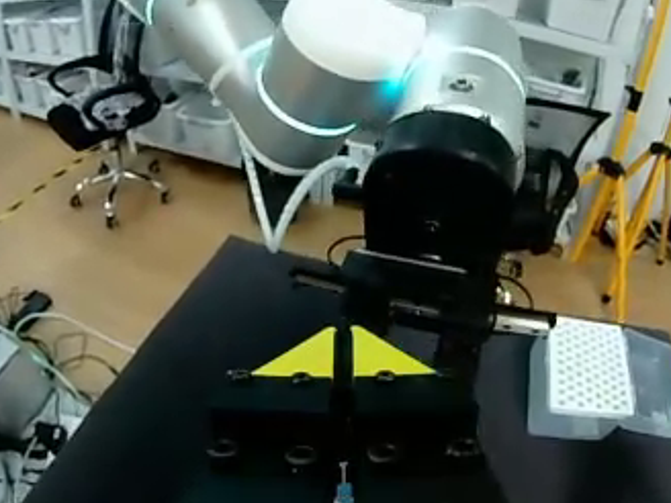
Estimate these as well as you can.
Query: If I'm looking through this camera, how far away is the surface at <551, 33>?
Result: approximately 1222 millimeters
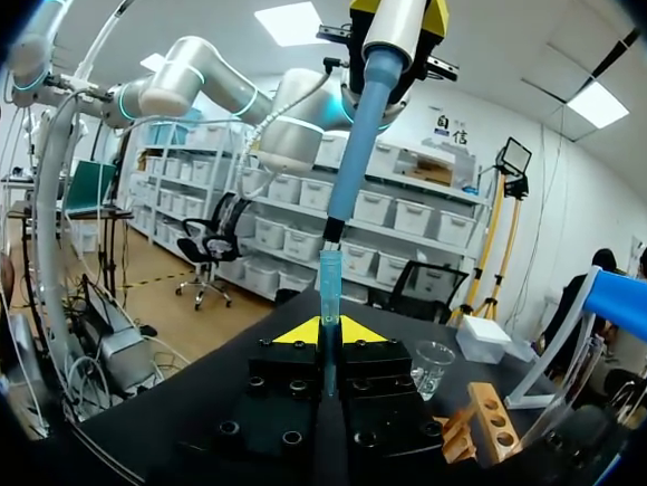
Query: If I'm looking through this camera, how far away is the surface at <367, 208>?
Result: approximately 1759 millimeters
